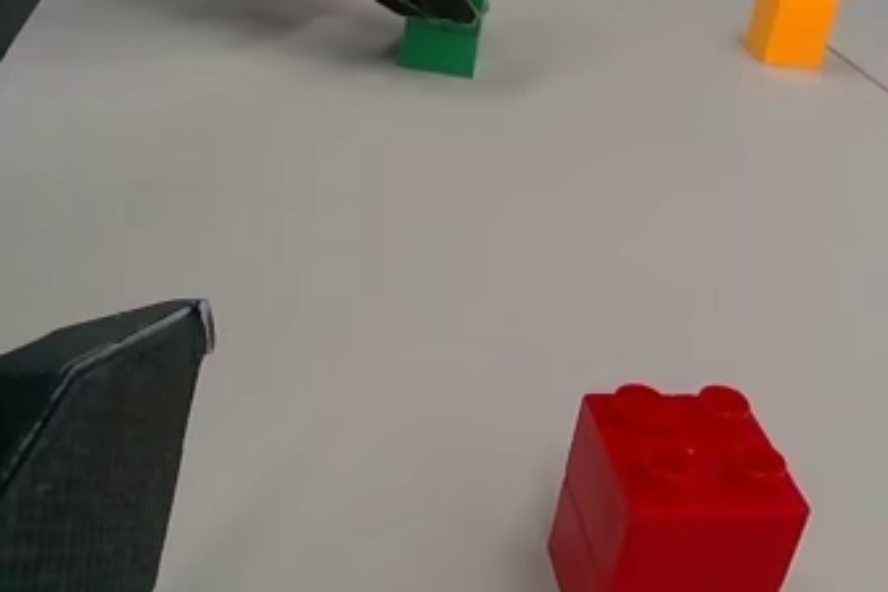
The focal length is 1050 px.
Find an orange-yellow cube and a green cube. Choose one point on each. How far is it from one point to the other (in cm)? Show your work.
Orange-yellow cube: at (794, 25), depth ≈ 50.7 cm
Green cube: at (434, 46), depth ≈ 41.4 cm
Offset across the image ≈ 16.9 cm
Depth offset = 50.7 − 41.4 = 9.3 cm
Total distance = √(offset across the image² + depth offset²) = √(16.9² + 9.3²) = 19.3 cm
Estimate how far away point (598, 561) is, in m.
0.17
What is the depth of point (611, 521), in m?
0.17
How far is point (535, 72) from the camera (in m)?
0.44
